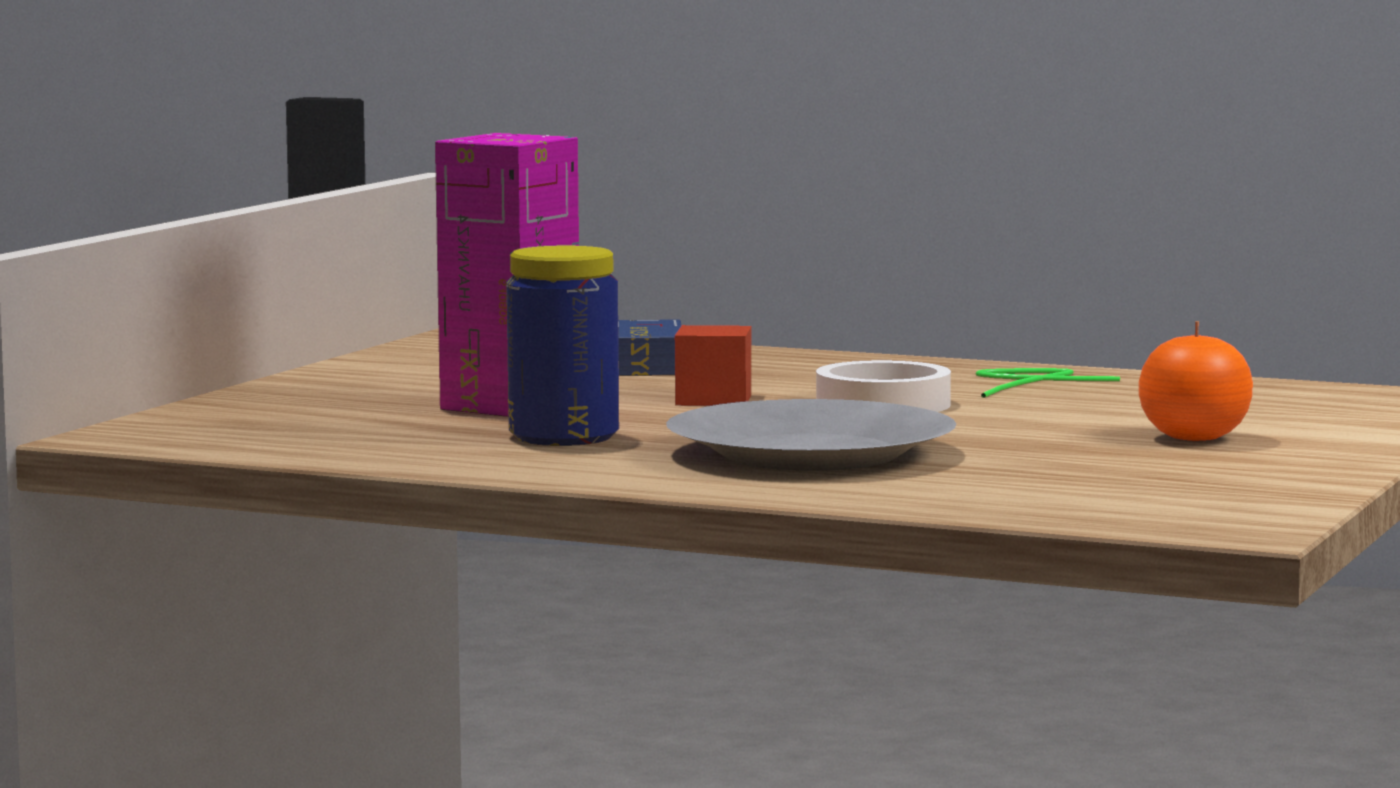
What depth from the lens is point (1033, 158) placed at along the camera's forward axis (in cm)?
541.7

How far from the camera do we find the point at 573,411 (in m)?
2.146

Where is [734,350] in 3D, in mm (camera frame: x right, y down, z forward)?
(24, -30, 2296)

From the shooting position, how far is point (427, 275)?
8.718ft

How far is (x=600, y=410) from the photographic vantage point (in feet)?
7.070

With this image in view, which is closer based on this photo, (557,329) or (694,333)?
(557,329)

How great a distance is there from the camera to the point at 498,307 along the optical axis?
7.399 feet

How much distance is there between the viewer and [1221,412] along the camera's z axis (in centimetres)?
212.9

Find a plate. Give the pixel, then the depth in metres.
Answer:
(811, 432), 2.174 metres

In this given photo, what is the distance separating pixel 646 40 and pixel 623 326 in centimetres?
312.4

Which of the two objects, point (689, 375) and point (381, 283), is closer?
point (689, 375)

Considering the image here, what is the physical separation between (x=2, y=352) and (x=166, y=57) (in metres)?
3.726

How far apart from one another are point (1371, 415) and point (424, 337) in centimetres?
78.1

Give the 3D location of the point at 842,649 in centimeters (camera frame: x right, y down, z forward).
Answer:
(21.7, 38.8, 499.2)

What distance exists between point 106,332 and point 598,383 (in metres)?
0.356

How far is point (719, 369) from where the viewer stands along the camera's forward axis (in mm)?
2299

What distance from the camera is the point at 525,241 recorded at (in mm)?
2244

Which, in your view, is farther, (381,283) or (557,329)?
(381,283)
